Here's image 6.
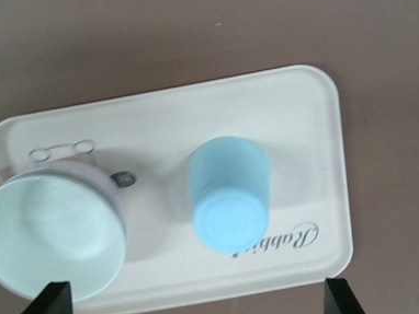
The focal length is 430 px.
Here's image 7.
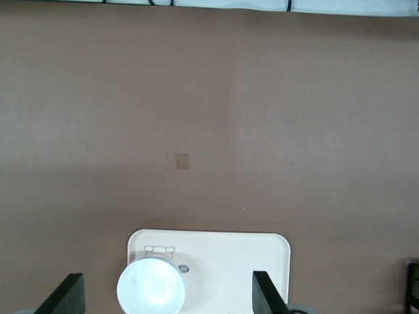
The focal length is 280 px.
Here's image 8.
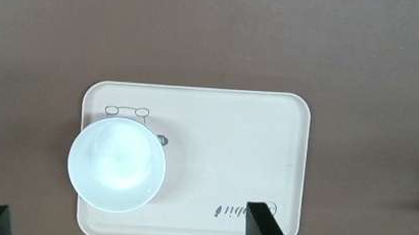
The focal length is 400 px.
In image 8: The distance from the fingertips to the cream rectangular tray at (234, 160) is 40.3cm.
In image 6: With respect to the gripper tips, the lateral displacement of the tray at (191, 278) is 2.6cm to the left.
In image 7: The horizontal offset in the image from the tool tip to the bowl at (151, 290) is 5.9cm to the left.
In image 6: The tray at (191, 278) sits 42.5cm from the camera.
